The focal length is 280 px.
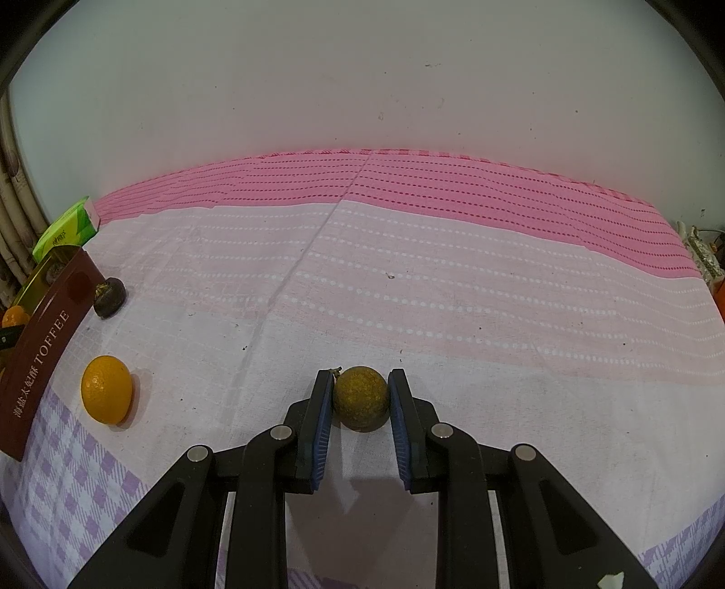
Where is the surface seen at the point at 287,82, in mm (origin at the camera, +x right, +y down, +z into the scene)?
(-95, -292, 266)

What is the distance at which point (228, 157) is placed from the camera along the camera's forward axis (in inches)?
14.34

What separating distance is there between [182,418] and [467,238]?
0.221 meters

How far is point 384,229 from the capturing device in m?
0.204

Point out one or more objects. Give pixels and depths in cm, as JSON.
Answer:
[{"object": "small olive-brown round fruit", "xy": [361, 398], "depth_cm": 10.6}]

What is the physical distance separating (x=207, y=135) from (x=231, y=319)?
1.219 feet

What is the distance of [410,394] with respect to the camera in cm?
9.7

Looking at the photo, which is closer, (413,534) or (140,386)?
(413,534)

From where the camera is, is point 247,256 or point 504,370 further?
point 247,256

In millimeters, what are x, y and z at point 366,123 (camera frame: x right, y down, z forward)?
(8, -234, 300)

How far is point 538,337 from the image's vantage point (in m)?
0.137

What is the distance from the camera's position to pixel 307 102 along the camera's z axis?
0.288 meters

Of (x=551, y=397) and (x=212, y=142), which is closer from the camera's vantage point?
(x=551, y=397)

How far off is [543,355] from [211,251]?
0.819 feet

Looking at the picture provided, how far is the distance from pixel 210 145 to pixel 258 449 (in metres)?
0.462

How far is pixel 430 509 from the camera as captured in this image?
0.089m

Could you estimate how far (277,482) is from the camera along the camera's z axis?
6.0 centimetres

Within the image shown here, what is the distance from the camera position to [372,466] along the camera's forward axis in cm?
10.3
